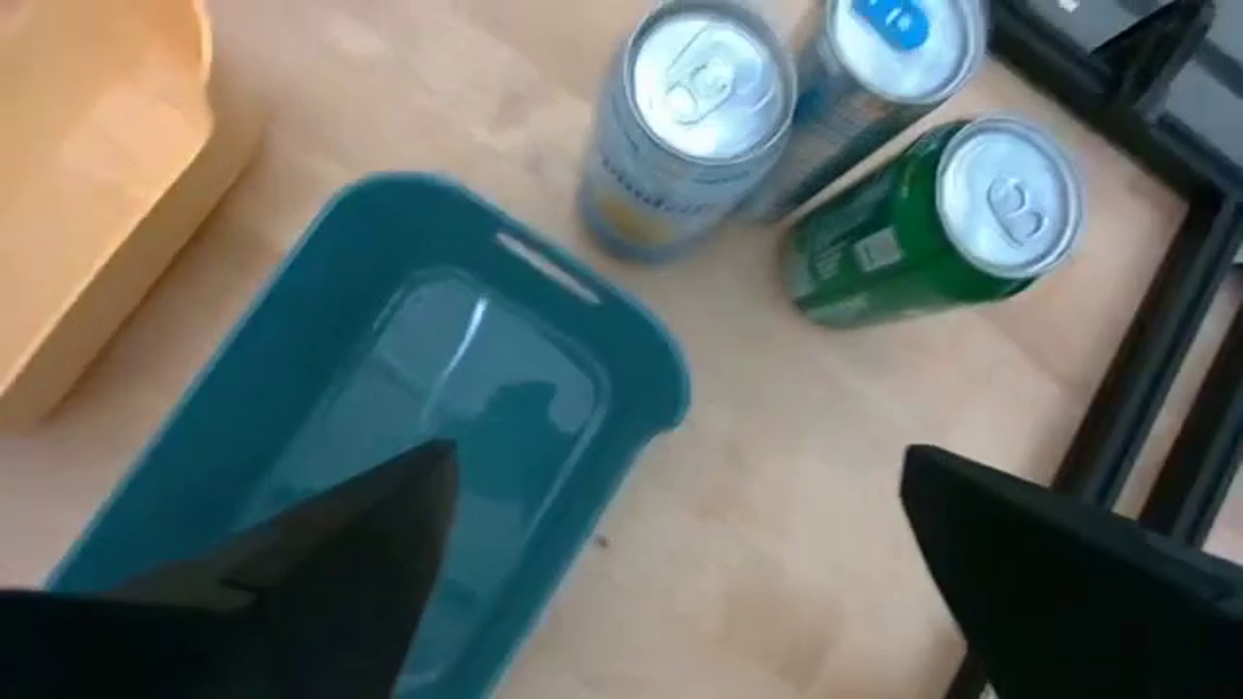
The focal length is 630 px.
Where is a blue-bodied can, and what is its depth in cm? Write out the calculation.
Location: (696, 98)
Edge pixels: (598, 103), (773, 161)
Size in pixels = sqrt((773 - 598)^2 + (161 - 103)^2) = 184 px
Actual size: about 5.9 cm
Depth = focal length * actual size / size in pixels = 630 * 5.9 / 184 = 20.2 cm
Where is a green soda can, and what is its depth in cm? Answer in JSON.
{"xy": [952, 230], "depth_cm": 19.9}
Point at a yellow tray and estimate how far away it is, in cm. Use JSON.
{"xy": [131, 119], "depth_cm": 27.7}
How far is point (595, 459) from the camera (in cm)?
29.0
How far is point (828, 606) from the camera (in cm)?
31.1
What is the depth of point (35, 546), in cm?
25.9
